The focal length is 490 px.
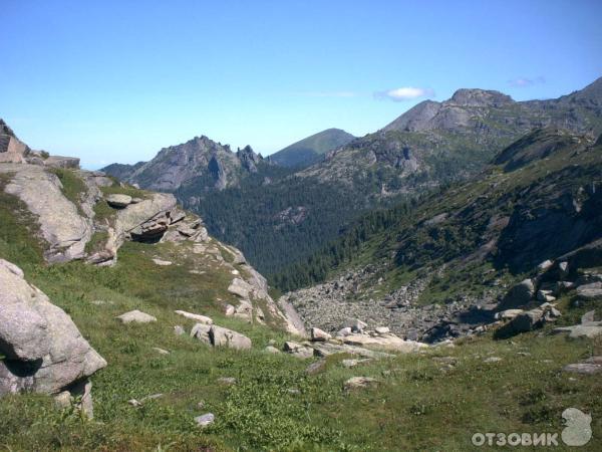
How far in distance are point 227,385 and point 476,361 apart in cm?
1177

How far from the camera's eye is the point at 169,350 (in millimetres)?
26578

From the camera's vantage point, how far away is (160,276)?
46.1 meters

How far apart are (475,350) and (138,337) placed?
60.7 ft

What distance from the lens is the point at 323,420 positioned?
57.1 ft

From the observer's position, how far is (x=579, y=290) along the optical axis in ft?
106

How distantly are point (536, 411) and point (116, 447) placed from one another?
13.1m

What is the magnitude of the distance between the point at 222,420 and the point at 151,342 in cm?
1194

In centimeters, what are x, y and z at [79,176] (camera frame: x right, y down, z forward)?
(-2464, -553, 5406)

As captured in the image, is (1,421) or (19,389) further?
(19,389)

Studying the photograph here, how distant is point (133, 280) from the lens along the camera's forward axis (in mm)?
42281

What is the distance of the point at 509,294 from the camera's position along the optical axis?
45.4 m

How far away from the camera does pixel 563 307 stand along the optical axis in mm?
30688

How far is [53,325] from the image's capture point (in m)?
16.1

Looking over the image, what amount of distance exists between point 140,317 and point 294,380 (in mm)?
12051

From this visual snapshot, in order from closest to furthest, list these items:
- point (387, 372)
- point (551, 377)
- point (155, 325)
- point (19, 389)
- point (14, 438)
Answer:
point (14, 438)
point (19, 389)
point (551, 377)
point (387, 372)
point (155, 325)

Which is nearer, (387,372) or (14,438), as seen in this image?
(14,438)

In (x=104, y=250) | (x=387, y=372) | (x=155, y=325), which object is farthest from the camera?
(x=104, y=250)

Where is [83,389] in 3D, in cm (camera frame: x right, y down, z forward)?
(-762, 572, 1703)

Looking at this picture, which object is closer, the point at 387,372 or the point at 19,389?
the point at 19,389

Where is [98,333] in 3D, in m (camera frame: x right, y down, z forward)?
(-10.69, 5.70, 25.67)

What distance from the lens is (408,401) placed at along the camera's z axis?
737 inches

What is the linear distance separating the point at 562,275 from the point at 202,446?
41.5 metres
